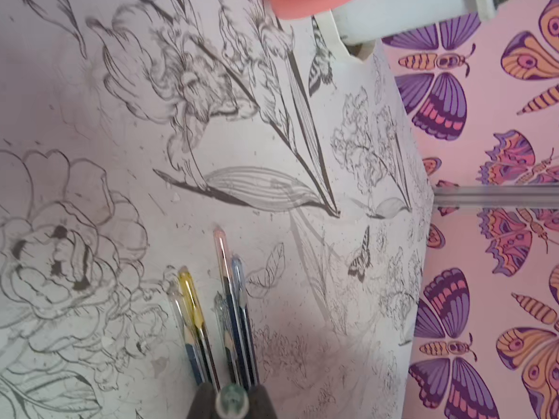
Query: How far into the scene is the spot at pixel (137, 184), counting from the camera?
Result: Roughly 18.4 cm from the viewpoint.
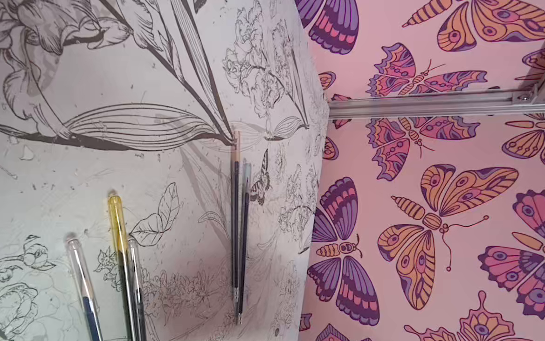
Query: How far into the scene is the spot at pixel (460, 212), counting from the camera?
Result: Roughly 76.3 cm from the viewpoint.
